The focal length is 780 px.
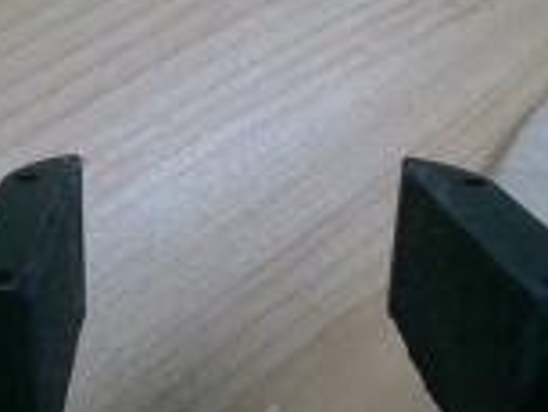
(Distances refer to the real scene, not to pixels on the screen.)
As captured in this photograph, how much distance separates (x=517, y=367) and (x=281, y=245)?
0.258ft

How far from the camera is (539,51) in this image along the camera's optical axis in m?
0.19

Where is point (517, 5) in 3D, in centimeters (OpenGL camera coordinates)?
(5.7, 4.8, -19.4)

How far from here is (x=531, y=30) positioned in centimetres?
19.1

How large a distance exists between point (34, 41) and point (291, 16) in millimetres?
59

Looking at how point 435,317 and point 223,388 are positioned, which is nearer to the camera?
point 435,317

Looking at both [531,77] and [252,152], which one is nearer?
[252,152]

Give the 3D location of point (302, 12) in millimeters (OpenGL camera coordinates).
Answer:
(6, 45, -181)

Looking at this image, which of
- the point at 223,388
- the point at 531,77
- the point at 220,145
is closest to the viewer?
the point at 223,388

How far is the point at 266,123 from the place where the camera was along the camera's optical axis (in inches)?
6.49

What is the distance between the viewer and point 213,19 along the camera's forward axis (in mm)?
176

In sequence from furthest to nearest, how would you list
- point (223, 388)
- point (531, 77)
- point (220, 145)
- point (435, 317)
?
point (531, 77)
point (220, 145)
point (223, 388)
point (435, 317)

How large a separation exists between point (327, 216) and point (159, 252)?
0.03 meters

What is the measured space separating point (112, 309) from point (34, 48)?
2.46 inches

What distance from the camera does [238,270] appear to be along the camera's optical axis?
5.82 inches

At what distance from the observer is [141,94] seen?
0.532 ft

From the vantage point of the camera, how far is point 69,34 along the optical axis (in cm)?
16.7

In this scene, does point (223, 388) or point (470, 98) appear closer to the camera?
point (223, 388)

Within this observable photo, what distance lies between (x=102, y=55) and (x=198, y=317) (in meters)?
0.06

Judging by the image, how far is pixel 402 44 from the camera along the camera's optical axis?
18.2 cm

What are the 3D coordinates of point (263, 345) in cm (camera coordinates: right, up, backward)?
(-0.2, -2.5, -14.2)

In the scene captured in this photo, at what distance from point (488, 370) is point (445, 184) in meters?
0.02

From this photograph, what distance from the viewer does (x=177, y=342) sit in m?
0.14
